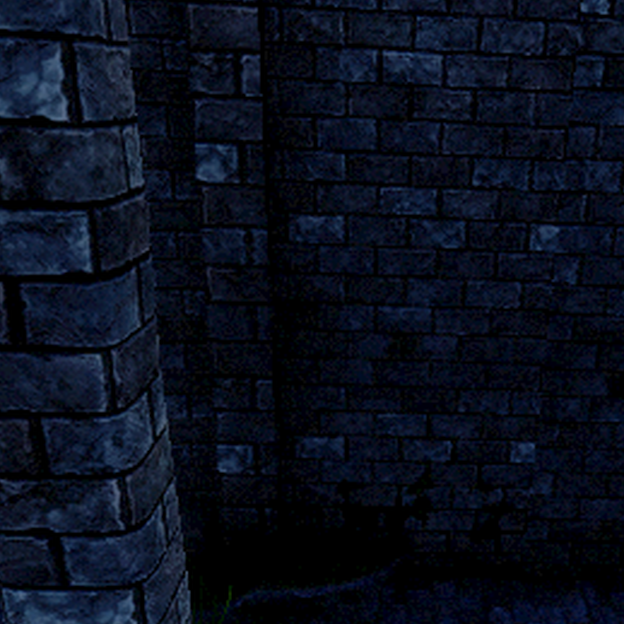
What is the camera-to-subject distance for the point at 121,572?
248 centimetres

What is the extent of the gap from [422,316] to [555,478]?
1529 millimetres

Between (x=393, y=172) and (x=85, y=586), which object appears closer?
(x=85, y=586)

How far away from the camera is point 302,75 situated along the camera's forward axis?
474 centimetres

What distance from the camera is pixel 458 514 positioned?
5.36 m

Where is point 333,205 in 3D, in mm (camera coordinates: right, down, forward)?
(172, -620, 4904)

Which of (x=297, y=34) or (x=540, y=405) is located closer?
(x=297, y=34)

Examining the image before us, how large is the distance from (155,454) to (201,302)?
103 inches

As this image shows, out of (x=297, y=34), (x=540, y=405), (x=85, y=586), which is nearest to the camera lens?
(x=85, y=586)

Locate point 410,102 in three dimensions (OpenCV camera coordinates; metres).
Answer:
(0.62, -1.20, 4.69)

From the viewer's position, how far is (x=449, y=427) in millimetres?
5197

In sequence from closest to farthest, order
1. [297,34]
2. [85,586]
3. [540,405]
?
[85,586] → [297,34] → [540,405]

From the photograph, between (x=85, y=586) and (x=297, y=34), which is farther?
(x=297, y=34)

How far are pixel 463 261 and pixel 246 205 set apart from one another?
1370 millimetres

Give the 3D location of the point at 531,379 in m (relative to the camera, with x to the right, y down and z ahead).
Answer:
(1.50, 0.47, 5.03)

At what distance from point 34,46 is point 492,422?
3858mm

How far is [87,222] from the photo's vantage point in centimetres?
221

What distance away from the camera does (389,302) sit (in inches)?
198

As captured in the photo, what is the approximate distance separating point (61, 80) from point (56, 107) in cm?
6

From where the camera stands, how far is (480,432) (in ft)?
17.0

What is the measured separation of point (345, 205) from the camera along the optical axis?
16.1 feet

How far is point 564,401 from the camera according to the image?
5047mm

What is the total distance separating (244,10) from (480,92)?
1.39m
